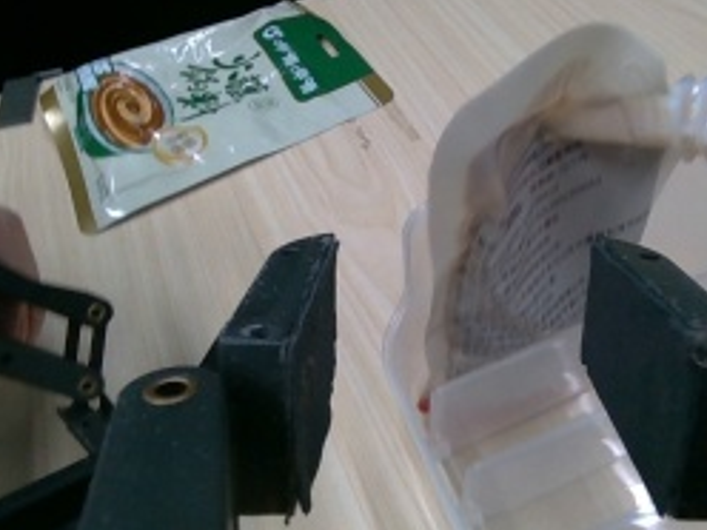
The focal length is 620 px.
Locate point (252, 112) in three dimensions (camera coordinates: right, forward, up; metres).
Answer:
(-0.057, 0.353, 0.087)

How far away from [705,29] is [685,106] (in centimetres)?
30.9

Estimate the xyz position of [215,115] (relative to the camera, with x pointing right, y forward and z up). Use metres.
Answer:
(-0.077, 0.352, 0.084)

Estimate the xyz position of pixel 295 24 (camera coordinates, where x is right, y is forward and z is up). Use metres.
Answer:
(-0.037, 0.395, 0.155)

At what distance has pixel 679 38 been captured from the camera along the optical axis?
35.6cm

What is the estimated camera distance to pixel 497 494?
0.221 m

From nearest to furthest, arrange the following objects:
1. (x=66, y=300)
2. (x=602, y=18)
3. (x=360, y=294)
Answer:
(x=66, y=300)
(x=360, y=294)
(x=602, y=18)

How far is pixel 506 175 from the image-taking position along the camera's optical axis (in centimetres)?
11.9

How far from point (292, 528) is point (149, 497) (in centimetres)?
18.7

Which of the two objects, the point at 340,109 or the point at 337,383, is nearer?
the point at 337,383

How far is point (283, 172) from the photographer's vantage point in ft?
1.083

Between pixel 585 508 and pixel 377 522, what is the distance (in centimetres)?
7.3

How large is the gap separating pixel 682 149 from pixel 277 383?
3.78 inches

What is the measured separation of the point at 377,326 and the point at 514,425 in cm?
7.1

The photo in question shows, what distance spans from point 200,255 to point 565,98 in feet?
0.738

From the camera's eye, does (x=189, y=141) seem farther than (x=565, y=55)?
Yes

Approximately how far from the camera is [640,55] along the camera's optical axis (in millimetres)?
110

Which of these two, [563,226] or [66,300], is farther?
[66,300]

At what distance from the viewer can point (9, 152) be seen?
0.368 meters

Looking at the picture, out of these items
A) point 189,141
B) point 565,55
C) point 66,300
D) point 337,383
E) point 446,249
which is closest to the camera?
point 565,55

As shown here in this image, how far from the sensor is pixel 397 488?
22.8 centimetres

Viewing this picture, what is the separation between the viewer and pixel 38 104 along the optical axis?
15.32 inches

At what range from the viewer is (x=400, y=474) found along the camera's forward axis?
0.758 ft
